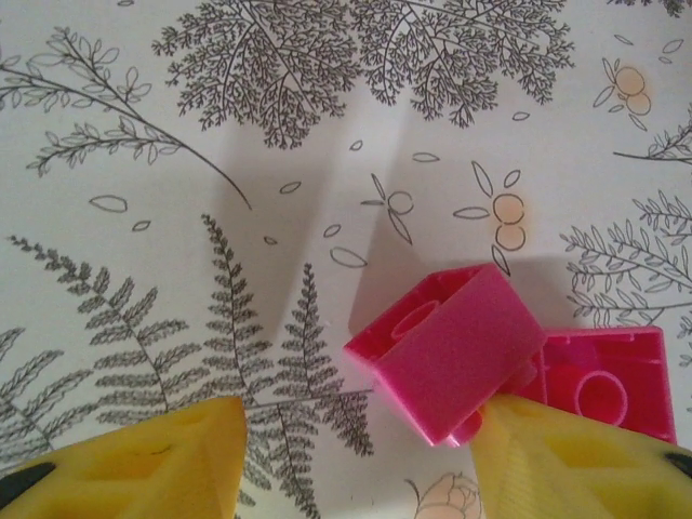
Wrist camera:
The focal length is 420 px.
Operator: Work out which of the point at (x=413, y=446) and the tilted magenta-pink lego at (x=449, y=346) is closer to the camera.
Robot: It's the tilted magenta-pink lego at (x=449, y=346).
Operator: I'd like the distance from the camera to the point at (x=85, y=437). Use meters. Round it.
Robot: Roughly 0.09 m from the viewpoint.
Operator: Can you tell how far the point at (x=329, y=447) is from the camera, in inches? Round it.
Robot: Depth: 4 in.
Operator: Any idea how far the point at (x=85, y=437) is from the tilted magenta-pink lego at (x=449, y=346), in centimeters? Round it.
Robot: Straight line: 8 cm.
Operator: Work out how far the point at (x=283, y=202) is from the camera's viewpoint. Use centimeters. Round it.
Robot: I'd say 11 cm.
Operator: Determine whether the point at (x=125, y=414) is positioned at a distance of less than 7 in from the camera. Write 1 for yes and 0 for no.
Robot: 1
